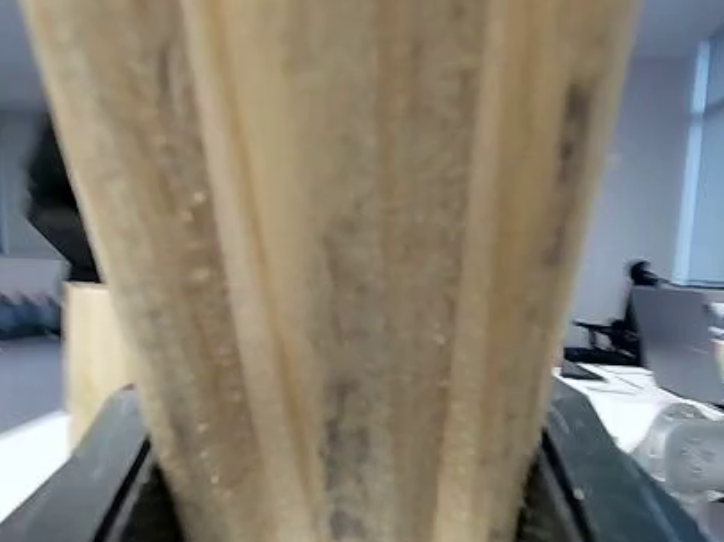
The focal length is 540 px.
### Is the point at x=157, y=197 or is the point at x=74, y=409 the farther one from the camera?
Seen from the camera, of the point at x=157, y=197 and the point at x=74, y=409 the further one is the point at x=74, y=409.

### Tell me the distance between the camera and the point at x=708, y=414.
The distance between the lens and the point at x=708, y=414 is 0.365 meters.

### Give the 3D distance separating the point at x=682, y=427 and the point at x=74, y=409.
Going straight from the point at x=682, y=427 to the point at x=74, y=409 covers 0.378 meters.

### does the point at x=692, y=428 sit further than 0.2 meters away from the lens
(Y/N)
Y

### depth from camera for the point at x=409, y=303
Seen from the camera, the point at x=409, y=303 lies at a depth of 0.052 meters.

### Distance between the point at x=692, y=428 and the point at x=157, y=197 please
Between the point at x=692, y=428 and the point at x=157, y=197, the distance is 0.408 meters.

